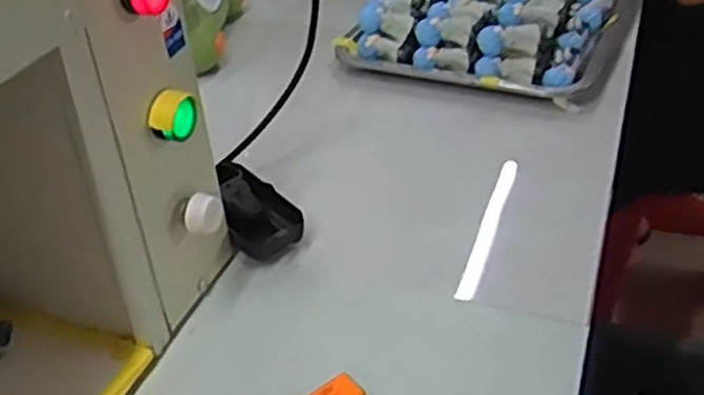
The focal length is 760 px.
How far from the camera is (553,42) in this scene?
70.0 centimetres

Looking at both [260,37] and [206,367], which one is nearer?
[206,367]

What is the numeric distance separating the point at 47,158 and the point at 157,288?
0.111 meters

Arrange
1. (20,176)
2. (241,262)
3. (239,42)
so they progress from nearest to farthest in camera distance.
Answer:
(20,176), (241,262), (239,42)

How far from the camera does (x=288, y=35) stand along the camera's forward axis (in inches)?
32.61

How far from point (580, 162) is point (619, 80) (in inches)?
5.15

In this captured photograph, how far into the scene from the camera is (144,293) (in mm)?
461

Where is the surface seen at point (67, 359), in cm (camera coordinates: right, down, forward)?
(-17.6, 10.0, 46.8)

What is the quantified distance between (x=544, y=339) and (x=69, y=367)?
0.289m

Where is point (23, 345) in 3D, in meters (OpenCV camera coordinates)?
(-0.205, 0.092, 0.472)

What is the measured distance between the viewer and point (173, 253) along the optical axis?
47.9cm

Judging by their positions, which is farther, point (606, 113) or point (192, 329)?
point (606, 113)

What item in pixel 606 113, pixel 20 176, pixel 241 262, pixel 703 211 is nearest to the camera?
pixel 20 176

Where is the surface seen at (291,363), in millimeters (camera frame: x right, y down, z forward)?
(-39, 105, 482)

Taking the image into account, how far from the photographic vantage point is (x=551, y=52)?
2.289ft

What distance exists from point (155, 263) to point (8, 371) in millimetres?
111

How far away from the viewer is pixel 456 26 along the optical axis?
2.339 ft

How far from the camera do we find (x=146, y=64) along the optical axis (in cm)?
42.4

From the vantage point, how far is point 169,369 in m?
0.474

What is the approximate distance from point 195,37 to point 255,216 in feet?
0.878

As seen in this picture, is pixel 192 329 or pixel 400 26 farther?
pixel 400 26

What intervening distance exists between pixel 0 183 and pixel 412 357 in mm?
265

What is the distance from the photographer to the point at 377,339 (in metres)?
0.494
